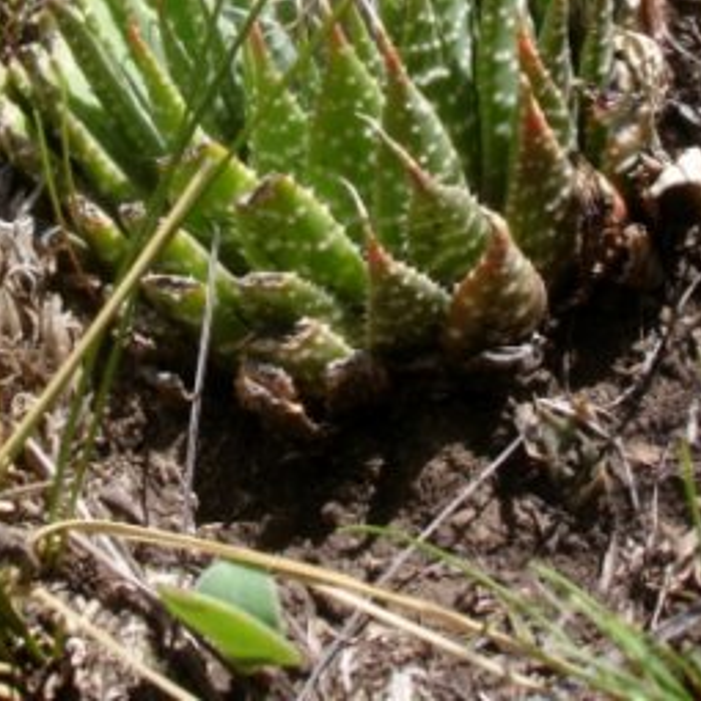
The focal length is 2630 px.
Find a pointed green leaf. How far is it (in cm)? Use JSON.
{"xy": [498, 56], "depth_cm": 54.6}
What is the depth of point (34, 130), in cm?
59.4
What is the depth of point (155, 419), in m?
0.557
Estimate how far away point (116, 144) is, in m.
0.582
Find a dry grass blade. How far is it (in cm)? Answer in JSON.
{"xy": [325, 586], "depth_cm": 47.7}
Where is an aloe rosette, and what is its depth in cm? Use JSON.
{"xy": [345, 103], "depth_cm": 53.3}
